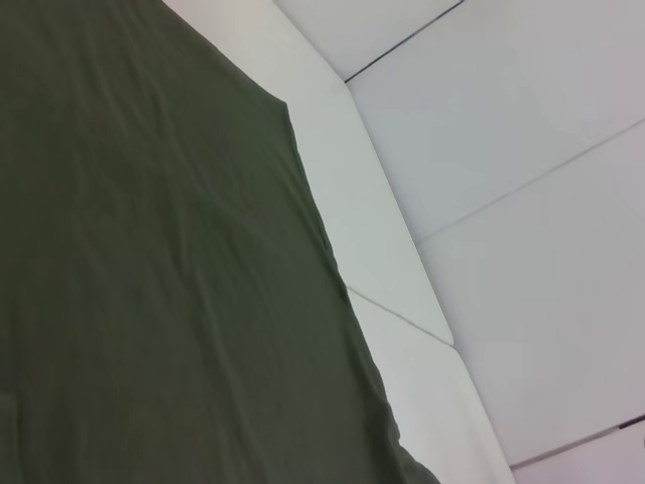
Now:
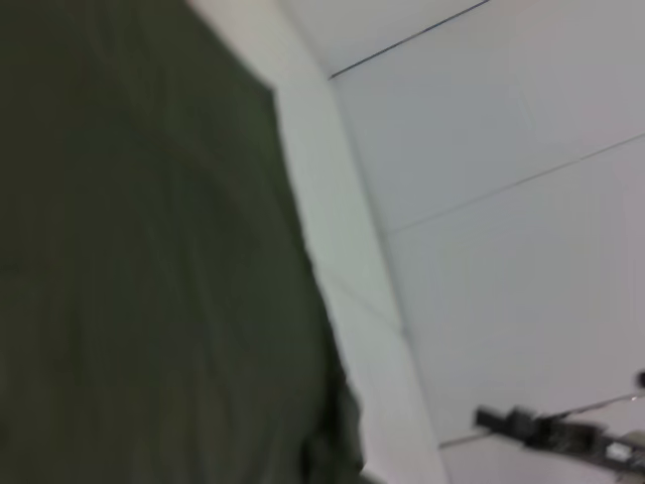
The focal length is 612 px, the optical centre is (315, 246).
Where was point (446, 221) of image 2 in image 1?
[487, 218]
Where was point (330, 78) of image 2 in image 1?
[344, 82]
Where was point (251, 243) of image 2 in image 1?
[274, 278]
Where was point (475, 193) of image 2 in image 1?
[514, 184]
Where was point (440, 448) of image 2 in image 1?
[513, 468]
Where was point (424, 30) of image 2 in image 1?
[437, 20]
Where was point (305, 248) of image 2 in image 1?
[336, 272]
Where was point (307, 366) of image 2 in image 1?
[354, 408]
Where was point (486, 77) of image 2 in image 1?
[510, 59]
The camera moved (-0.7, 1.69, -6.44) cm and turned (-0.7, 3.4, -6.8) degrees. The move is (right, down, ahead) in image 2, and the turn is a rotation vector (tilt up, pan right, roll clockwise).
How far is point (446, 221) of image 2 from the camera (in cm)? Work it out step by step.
Same point in image 1: (487, 218)
Lens distortion: small
With the camera's turn undone = (487, 218) rotated by (0.7, -3.4, 6.8) degrees = (451, 229)
Shift in y = 229 - 221 = 8 px, too small to triangulate
Estimated depth ~ 109.6 cm
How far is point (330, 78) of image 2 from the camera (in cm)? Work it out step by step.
Same point in image 1: (344, 82)
Lens distortion: small
With the camera's turn undone = (344, 82) rotated by (0.7, -3.4, 6.8) degrees = (327, 77)
Shift in x = 327 - 330 = -3 px, too small to triangulate
Estimated depth ~ 129.5 cm
